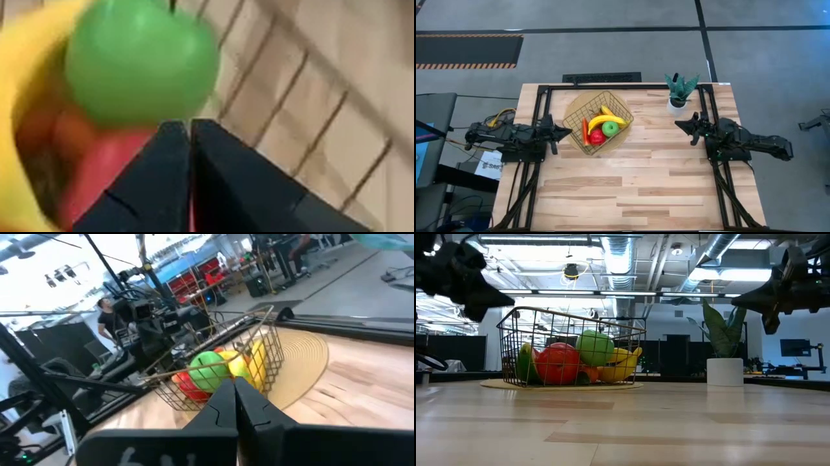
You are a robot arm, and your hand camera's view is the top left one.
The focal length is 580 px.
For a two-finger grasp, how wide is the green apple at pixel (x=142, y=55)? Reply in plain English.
75 mm wide.
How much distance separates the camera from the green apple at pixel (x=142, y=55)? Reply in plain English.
I'd say 273 mm.
